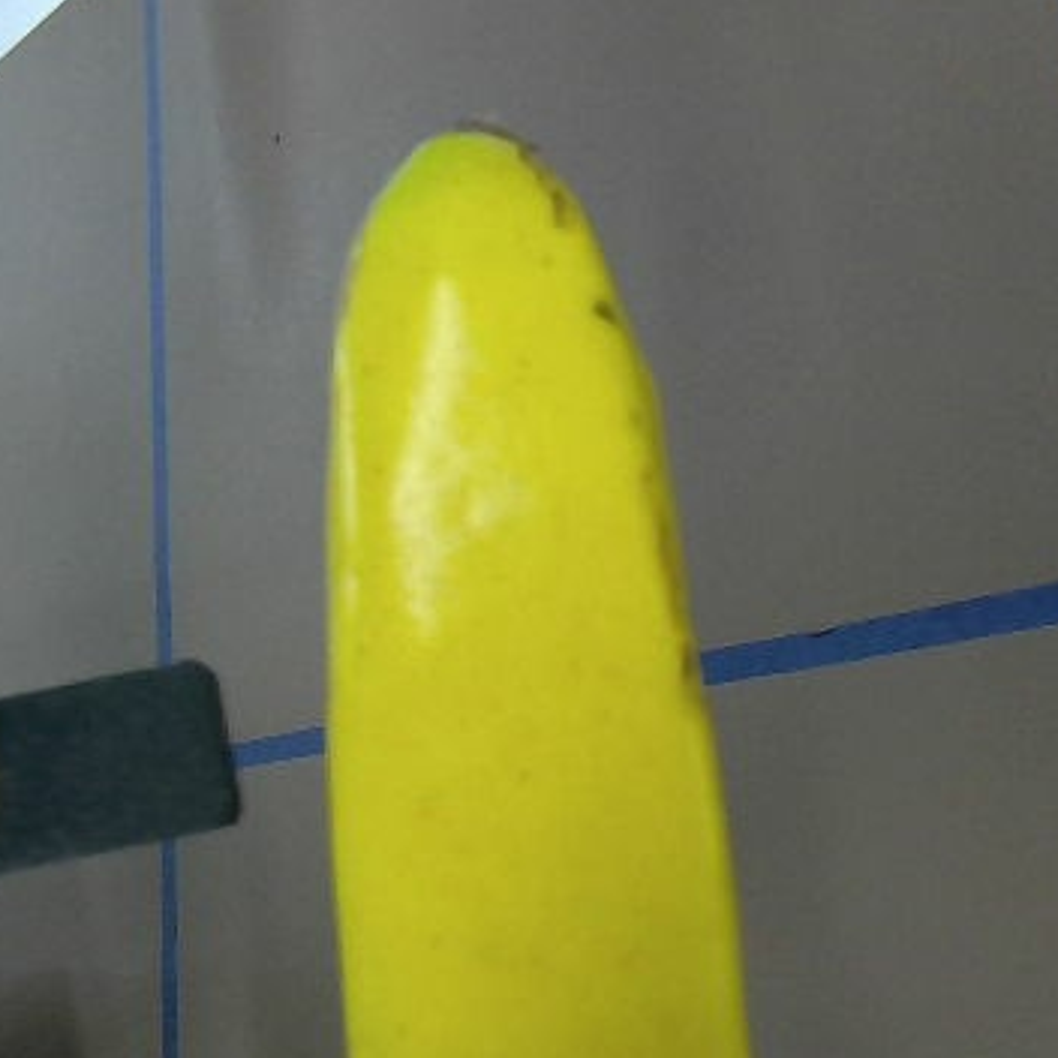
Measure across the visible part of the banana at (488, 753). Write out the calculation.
Physical span ≈ 3.0 cm
Edge pixels: (332, 768), (709, 734)
Span in pixels = sqrt((709 - 332)^2 + (768 - 734)^2) = 379 px
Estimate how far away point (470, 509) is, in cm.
10.5
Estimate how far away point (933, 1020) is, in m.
0.342
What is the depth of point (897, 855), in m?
0.353
